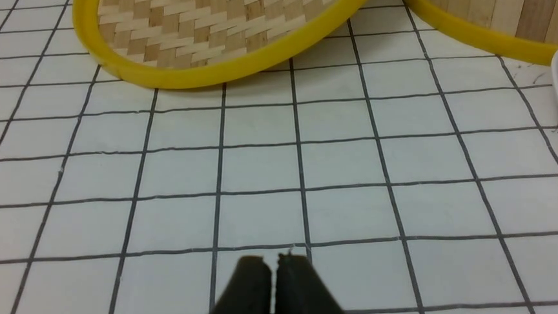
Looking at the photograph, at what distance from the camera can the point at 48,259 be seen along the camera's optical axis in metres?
0.295

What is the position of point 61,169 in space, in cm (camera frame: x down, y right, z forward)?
(0.8, -13.0, 34.6)

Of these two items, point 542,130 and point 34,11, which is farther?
point 34,11

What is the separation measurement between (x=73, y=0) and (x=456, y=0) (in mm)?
290

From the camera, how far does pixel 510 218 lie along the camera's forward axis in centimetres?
30.3

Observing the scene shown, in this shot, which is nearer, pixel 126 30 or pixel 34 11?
pixel 126 30

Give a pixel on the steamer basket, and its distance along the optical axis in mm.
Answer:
(522, 4), 381 mm

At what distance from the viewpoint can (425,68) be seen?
0.404m

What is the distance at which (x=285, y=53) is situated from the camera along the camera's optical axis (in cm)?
37.0

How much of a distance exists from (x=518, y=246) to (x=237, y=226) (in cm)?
14.0

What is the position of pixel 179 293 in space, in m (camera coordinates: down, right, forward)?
(0.065, -0.048, 0.277)

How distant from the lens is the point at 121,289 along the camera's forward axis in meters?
0.280

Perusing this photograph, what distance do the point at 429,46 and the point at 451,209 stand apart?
15.8cm

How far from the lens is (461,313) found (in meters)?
0.264

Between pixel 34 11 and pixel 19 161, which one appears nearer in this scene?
pixel 19 161

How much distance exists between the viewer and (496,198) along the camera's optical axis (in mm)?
314

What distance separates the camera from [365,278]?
279 mm

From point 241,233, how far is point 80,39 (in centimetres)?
21.6

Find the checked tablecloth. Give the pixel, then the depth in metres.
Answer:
(258, 171), 0.336 metres
